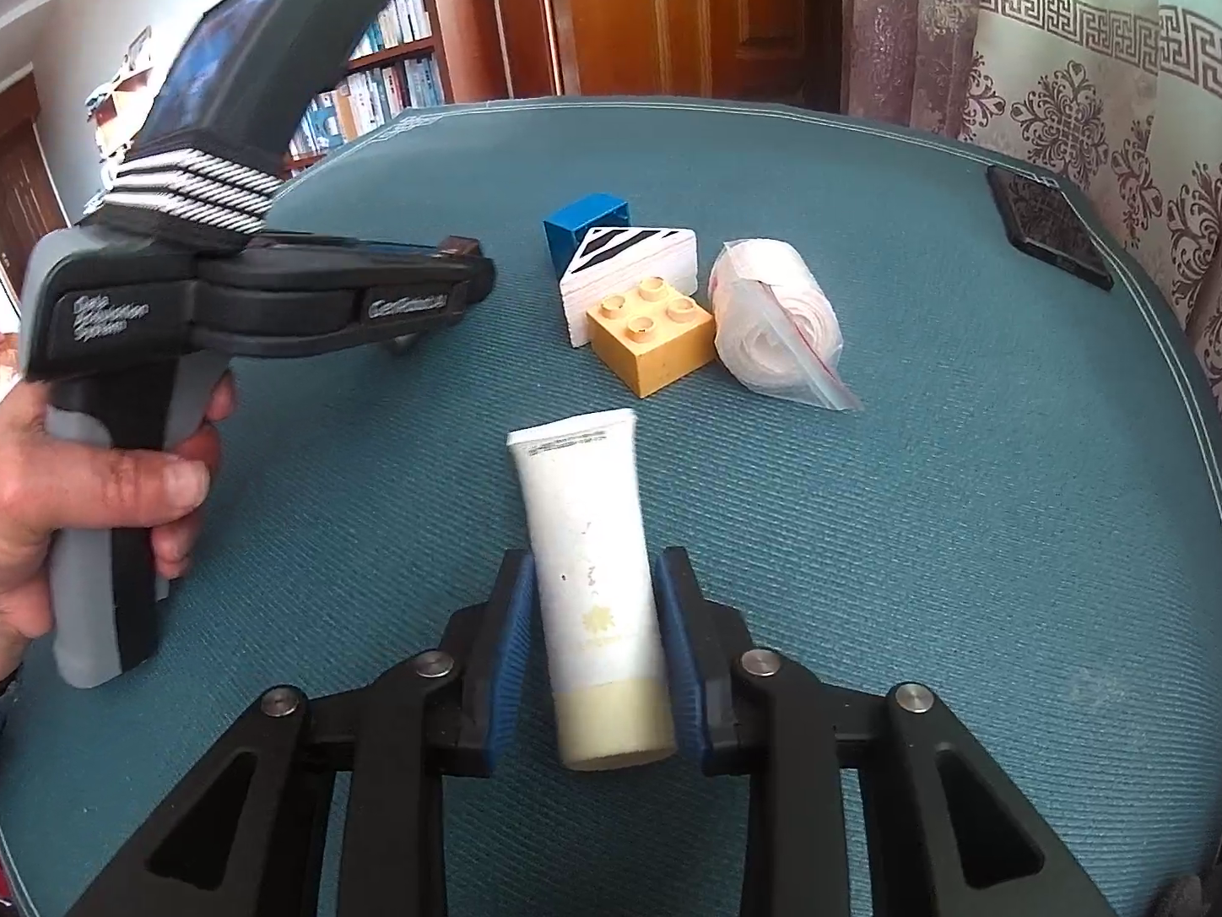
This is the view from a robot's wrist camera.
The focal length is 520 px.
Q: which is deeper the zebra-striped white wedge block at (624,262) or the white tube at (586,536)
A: The zebra-striped white wedge block.
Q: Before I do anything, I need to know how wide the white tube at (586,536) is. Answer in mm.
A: Approximately 24 millimetres.
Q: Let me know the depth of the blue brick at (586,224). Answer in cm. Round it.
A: Approximately 19 centimetres.
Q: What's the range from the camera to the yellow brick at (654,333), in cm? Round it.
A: Approximately 16 centimetres.
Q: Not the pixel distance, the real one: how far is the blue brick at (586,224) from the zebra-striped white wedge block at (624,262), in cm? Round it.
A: Approximately 3 centimetres.
